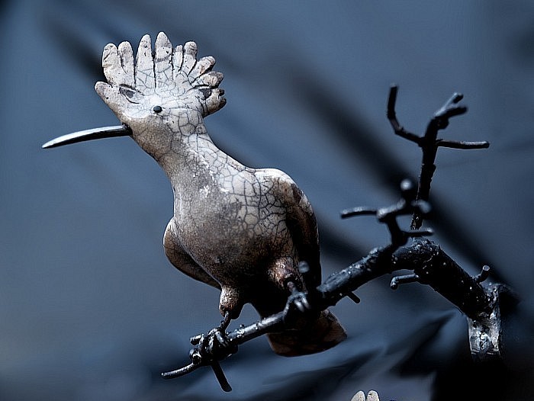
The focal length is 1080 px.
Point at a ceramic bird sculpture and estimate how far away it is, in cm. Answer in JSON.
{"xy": [214, 188], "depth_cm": 74.4}
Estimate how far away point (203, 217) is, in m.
0.741
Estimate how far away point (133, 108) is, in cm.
77.3
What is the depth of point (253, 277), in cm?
76.1
